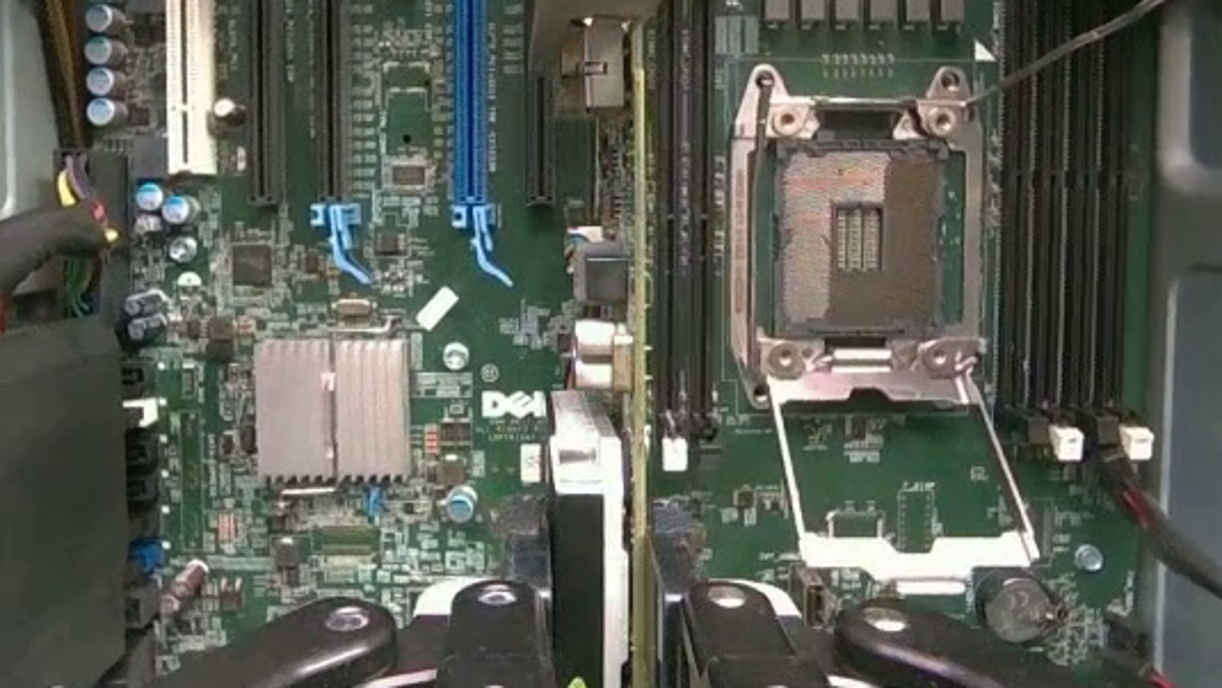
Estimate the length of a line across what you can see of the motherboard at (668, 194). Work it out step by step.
Physical size ≈ 30.6 cm
Endpoints: (131, 210), (1145, 181)
Size in the image = √((1145 − 131)² + (210 − 181)²) = 1014 px
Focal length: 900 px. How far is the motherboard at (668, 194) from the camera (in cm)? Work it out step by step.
Distance = focal length × physical size / size in the image = 900 × 30.6 / 1014 = 27.2 cm
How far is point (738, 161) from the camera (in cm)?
27.0
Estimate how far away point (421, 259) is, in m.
0.272
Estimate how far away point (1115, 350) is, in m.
0.270
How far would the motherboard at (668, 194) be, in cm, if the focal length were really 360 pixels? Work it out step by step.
Distance = focal length × physical size / size in the image = 360 × 30.6 / 1014 = 10.9 cm
